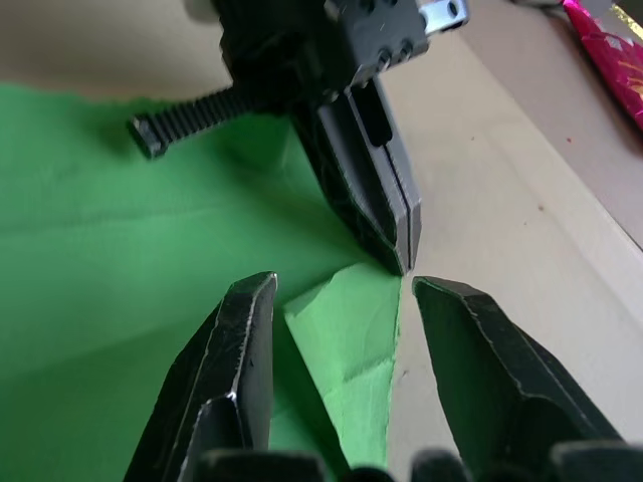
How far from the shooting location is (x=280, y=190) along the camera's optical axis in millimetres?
149

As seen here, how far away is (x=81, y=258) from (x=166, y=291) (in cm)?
2.4

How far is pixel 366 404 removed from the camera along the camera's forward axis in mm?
117

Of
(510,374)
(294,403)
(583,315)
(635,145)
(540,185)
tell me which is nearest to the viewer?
(510,374)

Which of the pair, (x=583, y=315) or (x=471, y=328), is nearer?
(x=471, y=328)

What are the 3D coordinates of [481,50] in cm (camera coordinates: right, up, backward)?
(11.7, 13.7, -28.3)

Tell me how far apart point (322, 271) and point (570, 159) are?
21.1cm

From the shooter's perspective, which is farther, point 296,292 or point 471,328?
point 296,292

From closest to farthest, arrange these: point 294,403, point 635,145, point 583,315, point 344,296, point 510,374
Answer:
point 510,374, point 294,403, point 344,296, point 583,315, point 635,145

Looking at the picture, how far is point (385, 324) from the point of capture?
5.33 inches

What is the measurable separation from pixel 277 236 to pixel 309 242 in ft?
0.039

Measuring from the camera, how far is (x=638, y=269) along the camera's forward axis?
8.56 inches

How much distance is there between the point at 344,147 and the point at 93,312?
0.286ft

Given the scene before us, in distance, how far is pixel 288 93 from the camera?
12.6 cm

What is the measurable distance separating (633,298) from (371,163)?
0.172 m

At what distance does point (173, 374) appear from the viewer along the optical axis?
0.064 m

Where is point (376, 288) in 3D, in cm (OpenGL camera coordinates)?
(2.0, -1.8, -14.2)

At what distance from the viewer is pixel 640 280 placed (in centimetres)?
21.3

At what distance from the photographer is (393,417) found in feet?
0.390

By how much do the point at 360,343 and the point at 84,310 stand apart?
80 millimetres

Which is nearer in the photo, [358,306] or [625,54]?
[358,306]

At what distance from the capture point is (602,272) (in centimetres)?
20.3

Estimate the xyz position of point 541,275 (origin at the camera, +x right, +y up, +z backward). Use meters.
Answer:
(0.103, -0.017, -0.181)
